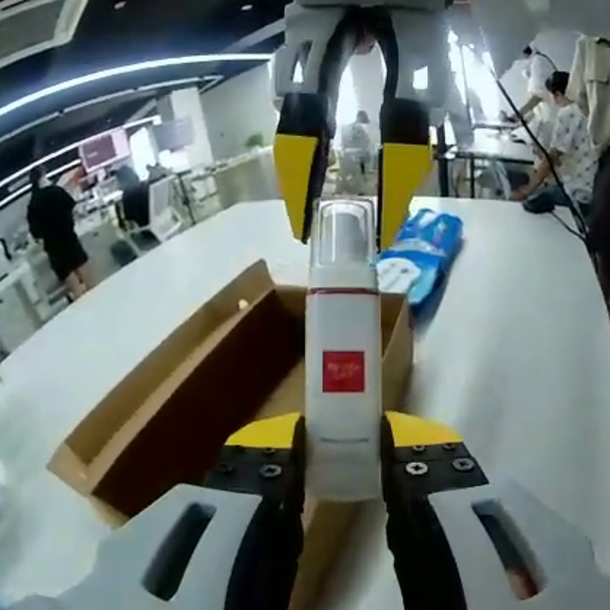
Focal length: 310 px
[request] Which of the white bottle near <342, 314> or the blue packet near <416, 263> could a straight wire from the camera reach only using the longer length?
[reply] the blue packet
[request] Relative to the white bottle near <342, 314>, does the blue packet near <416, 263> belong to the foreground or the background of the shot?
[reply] the background
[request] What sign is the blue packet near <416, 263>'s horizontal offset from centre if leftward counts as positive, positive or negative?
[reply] negative
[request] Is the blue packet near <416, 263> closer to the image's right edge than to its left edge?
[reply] yes
